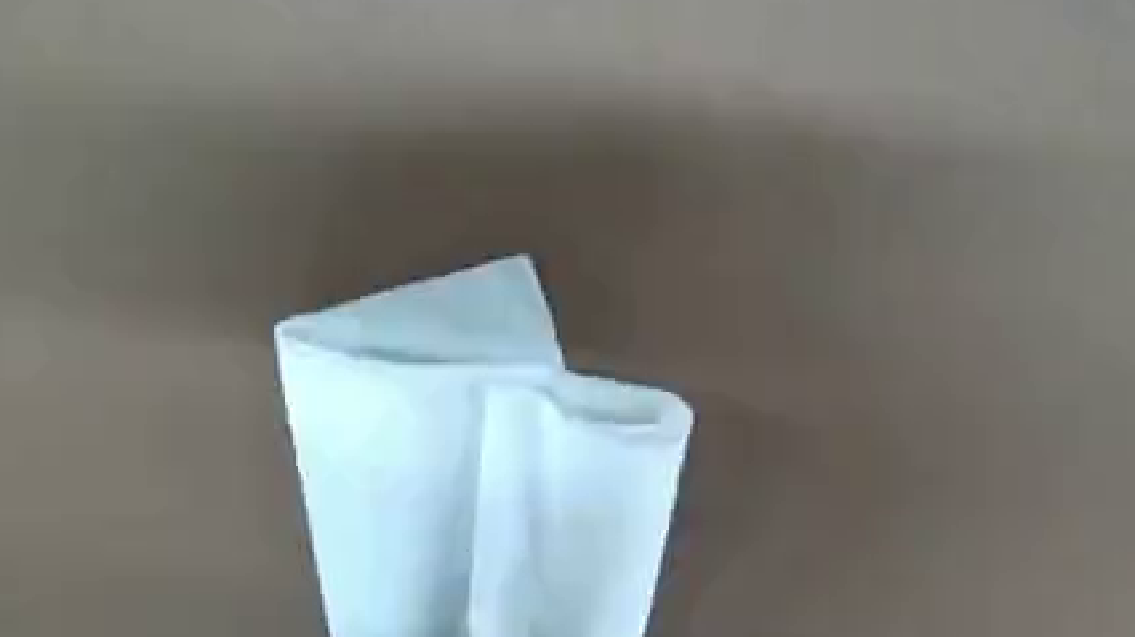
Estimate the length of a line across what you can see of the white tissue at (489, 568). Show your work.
Real size ≈ 5.1 cm
Edge pixels: (324, 597), (663, 538)
Size in pixels = √((663 − 324)² + (597 − 538)²) = 344 px
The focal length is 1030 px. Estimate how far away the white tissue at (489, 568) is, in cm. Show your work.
Distance = focal length × real size / size in pixels = 1030 × 5.1 / 344 = 15.3 cm
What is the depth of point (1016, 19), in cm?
13.5
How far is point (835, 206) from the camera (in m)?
0.144
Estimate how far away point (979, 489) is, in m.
0.159
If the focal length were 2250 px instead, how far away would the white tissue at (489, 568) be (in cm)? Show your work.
Distance = focal length × real size / size in pixels = 2250 × 5.1 / 344 = 33.4 cm
